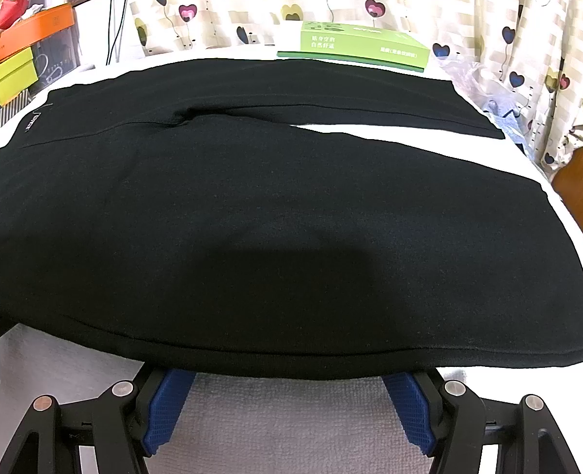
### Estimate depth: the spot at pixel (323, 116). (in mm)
235 millimetres

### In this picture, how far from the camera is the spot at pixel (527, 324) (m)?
0.113 metres

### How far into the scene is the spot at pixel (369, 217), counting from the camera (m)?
0.156 metres

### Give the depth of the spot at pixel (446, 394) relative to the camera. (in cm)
7.2 centimetres

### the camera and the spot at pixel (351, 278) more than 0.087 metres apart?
yep

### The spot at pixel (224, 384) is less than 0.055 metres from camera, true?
nope

